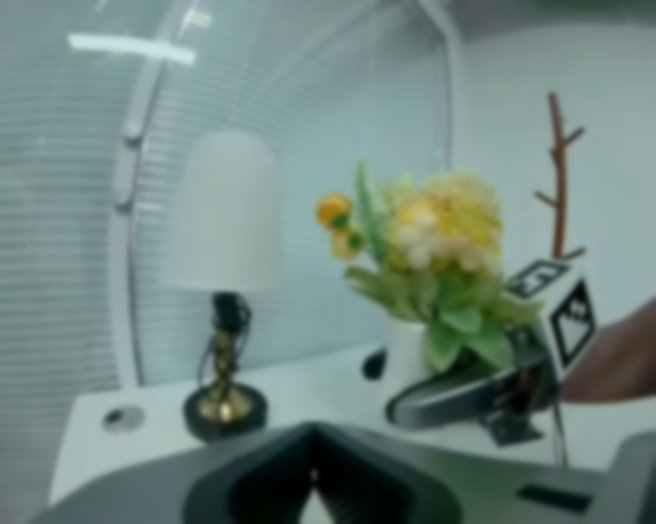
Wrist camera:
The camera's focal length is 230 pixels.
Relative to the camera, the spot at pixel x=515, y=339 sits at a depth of 14 cm.
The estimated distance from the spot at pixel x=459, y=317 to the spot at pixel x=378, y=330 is 64 cm.
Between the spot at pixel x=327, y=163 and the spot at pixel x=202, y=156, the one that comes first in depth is the spot at pixel x=202, y=156.
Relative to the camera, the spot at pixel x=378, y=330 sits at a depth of 72 cm.
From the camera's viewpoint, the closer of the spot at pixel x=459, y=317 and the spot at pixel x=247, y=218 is the spot at pixel x=459, y=317.
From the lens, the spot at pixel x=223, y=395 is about 24 cm away.
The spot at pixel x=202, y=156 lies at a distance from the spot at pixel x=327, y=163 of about 37 cm.
